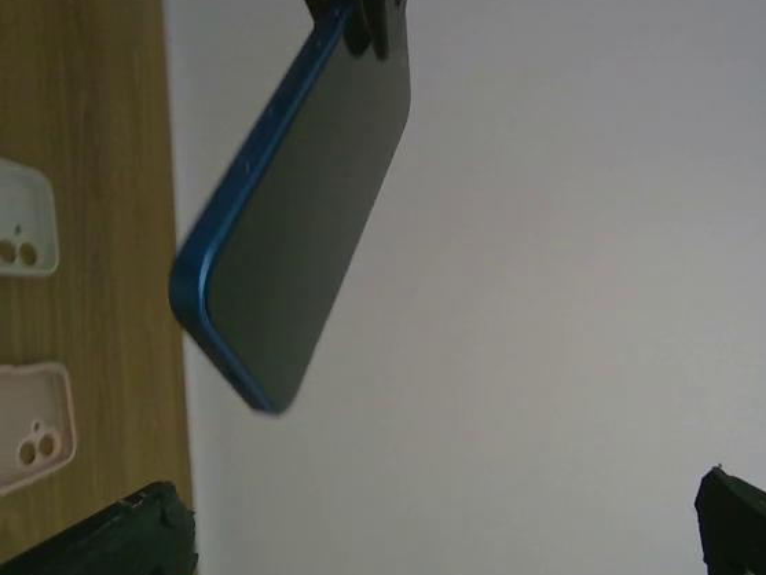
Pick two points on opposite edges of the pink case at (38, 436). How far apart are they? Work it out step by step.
Physical span ≈ 8.1 cm
Opposite edges: (38, 363), (38, 479)
Span in pixels = 479 - 363 = 116 px
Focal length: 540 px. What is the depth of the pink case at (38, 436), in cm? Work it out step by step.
Depth = focal length × physical span / span in pixels = 540 × 8.1 / 116 = 37.7 cm
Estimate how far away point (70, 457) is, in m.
0.402
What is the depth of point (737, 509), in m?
0.081
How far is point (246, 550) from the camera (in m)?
0.595
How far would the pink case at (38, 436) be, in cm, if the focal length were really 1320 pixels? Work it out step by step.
Depth = focal length × physical span / span in pixels = 1320 × 8.1 / 116 = 92.2 cm
